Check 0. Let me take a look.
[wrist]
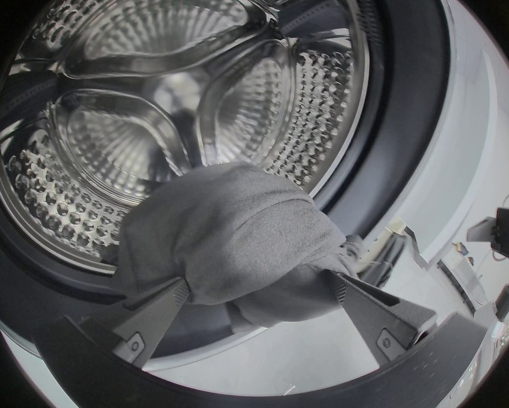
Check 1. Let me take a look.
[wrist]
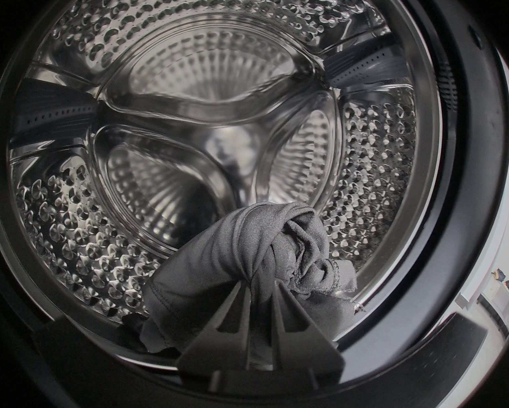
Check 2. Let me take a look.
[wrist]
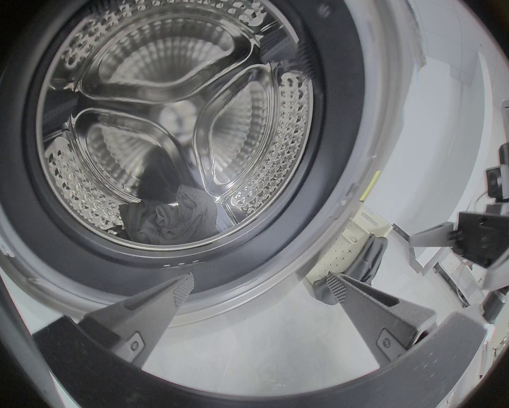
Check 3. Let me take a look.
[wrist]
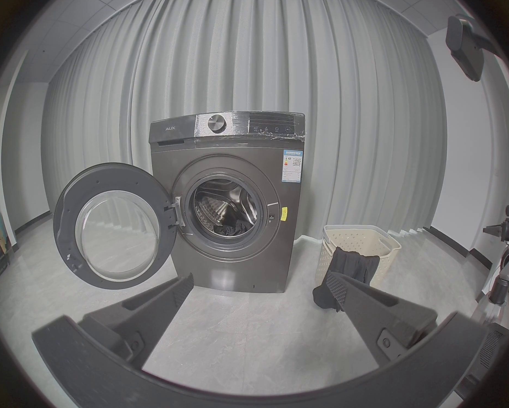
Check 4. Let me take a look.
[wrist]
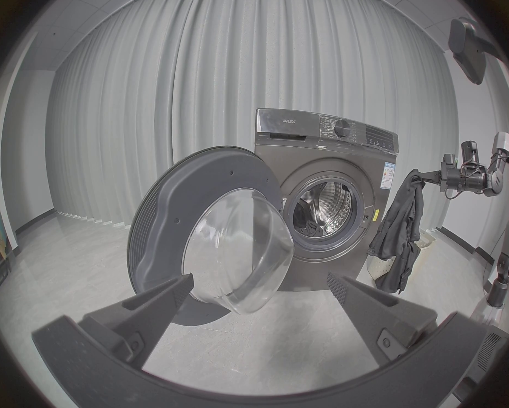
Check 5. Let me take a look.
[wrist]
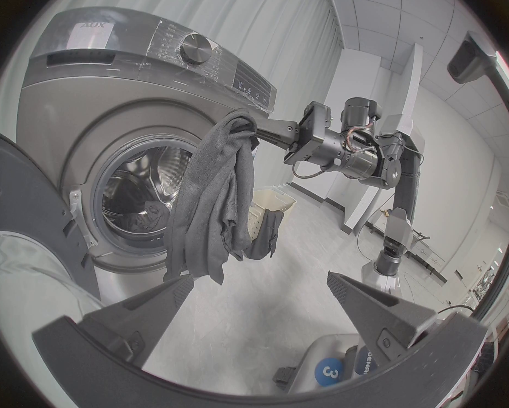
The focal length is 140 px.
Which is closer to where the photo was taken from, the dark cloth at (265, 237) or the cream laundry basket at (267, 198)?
The dark cloth
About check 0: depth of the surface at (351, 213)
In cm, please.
About 12.1 centimetres
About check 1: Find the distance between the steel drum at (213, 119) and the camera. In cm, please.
About 19.6 centimetres
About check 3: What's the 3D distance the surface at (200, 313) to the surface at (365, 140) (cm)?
About 161.8 centimetres
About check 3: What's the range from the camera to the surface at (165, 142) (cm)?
About 46.8 centimetres
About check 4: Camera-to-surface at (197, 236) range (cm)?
About 22.4 centimetres
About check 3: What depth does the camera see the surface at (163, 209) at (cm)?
About 48.7 centimetres
